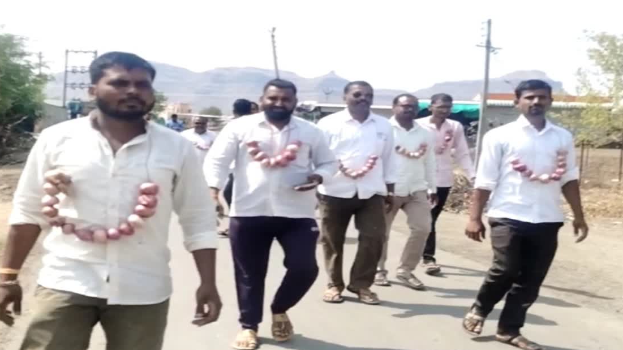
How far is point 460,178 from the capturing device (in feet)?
62.0

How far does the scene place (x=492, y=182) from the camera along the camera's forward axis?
6240mm

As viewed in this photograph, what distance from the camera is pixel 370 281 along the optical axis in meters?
7.61

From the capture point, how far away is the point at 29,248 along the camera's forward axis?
3845mm

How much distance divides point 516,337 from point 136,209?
3.60 m

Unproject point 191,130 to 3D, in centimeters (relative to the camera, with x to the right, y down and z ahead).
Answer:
(-197, -73, 1410)

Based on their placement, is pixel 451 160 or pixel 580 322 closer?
pixel 580 322

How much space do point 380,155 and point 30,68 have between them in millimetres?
32573

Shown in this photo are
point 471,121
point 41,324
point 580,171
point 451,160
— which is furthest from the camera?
point 471,121

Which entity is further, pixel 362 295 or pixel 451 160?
pixel 451 160

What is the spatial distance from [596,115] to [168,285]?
2572cm

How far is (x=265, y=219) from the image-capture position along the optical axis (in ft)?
19.7

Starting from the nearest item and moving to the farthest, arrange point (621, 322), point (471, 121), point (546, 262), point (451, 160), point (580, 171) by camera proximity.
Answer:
point (546, 262) < point (621, 322) < point (451, 160) < point (580, 171) < point (471, 121)

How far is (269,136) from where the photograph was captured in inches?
241

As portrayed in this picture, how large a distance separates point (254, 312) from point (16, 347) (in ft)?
5.55

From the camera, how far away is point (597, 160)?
105 ft

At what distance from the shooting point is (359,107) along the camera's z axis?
7596 millimetres

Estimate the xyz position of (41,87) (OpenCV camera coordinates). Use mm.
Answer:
(-12855, -4142, 40827)

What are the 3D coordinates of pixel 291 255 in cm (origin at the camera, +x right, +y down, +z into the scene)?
(-14, 56, 595)

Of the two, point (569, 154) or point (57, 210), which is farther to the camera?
point (569, 154)

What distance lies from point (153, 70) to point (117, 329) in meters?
1.17

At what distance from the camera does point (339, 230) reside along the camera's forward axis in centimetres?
762

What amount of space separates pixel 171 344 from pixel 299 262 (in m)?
1.15
